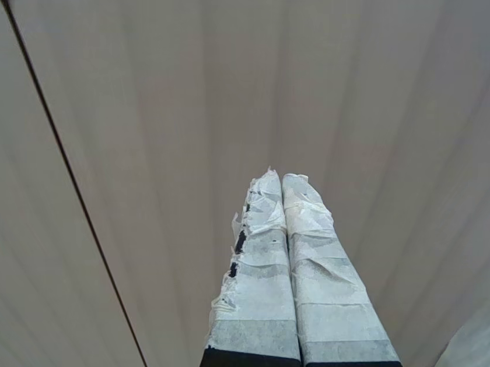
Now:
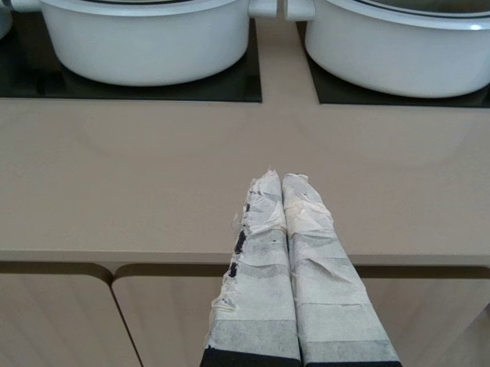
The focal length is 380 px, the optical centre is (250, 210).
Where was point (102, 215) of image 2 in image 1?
out of view
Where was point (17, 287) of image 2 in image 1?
out of view
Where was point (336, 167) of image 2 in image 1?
out of view
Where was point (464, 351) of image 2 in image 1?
out of view
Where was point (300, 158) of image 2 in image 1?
out of view
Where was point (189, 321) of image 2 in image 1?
[165, 133]
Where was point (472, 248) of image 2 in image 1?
out of view
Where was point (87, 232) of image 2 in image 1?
out of view
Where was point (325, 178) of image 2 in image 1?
out of view
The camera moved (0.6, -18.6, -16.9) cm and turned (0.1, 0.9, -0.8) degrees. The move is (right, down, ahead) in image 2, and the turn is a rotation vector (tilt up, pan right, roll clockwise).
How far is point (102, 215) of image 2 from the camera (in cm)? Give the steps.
In image 1: out of view, so can't triangulate
Depth ≈ 39.2 cm
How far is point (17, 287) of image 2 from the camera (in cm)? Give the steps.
In image 1: out of view, so can't triangulate
Depth ≈ 39.5 cm
